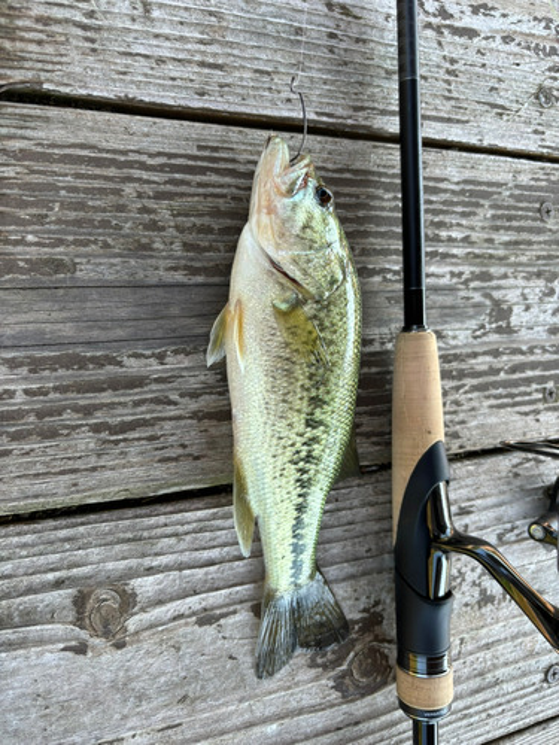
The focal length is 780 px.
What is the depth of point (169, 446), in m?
0.380
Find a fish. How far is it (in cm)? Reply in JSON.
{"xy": [288, 395], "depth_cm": 35.7}
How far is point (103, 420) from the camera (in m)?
0.370
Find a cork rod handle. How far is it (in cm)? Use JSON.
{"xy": [413, 409], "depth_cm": 38.2}
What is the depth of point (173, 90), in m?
0.379
